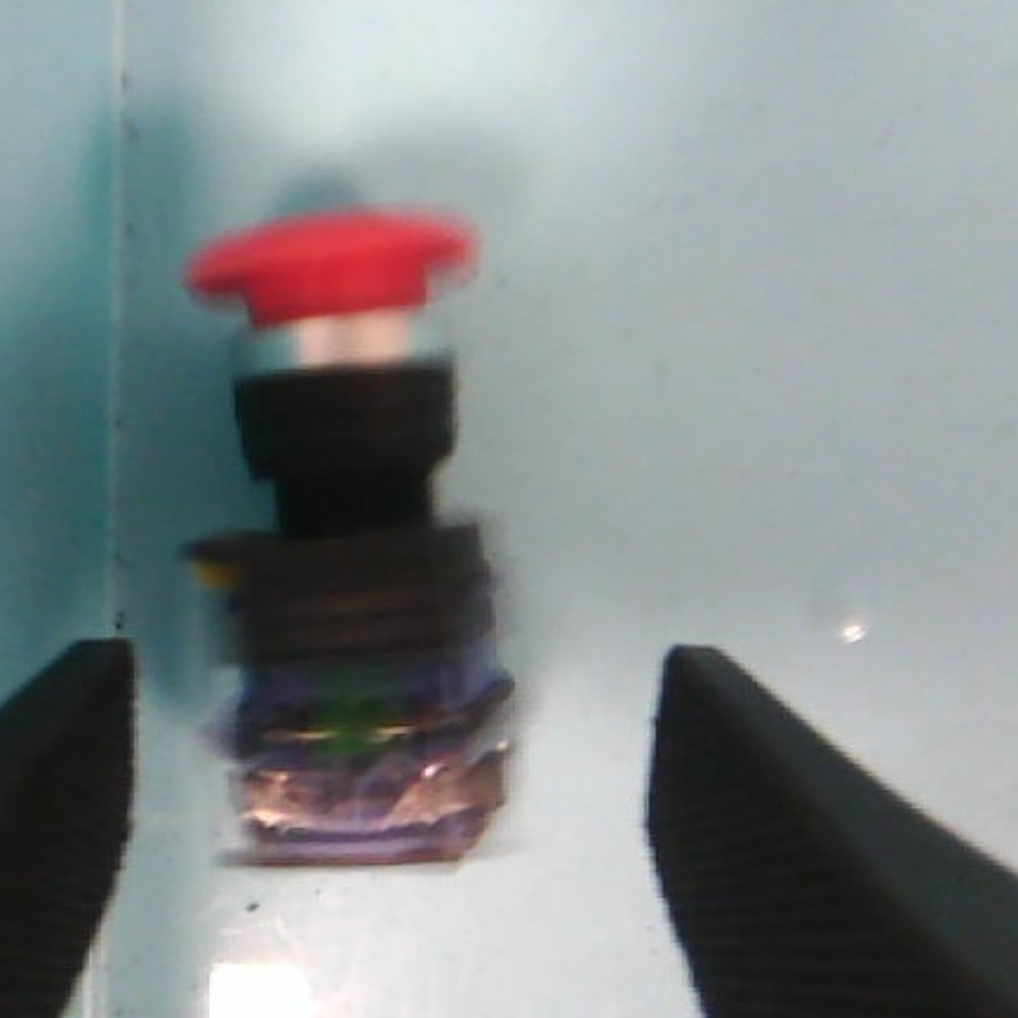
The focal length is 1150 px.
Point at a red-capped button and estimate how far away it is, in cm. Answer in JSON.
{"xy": [320, 264], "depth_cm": 15.9}
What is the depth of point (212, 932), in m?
0.185
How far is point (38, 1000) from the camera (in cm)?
9.0
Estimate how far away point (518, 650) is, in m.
0.192
